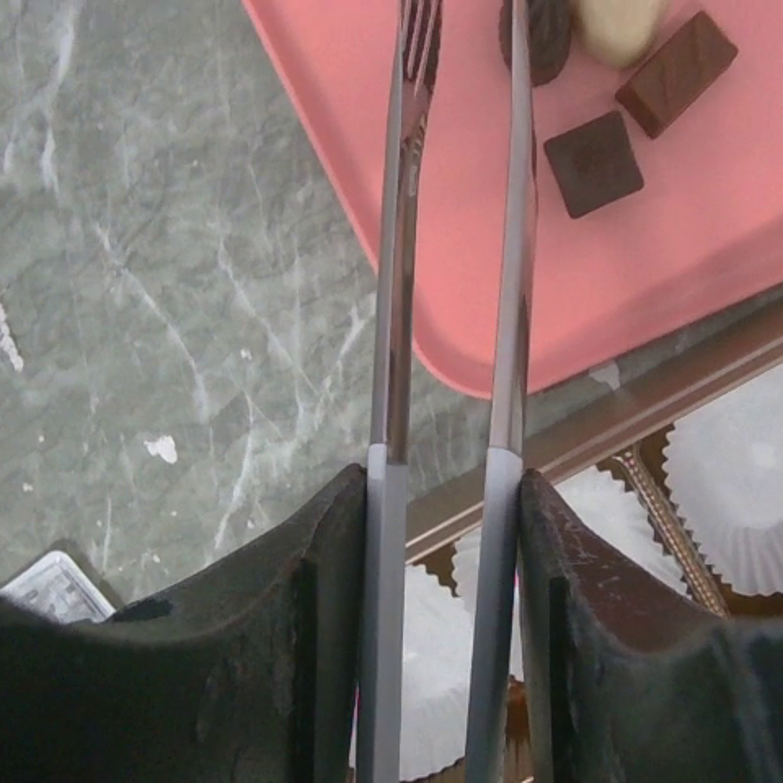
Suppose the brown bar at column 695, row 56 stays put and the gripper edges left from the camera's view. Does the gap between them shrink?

no

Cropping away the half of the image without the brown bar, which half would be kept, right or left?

right

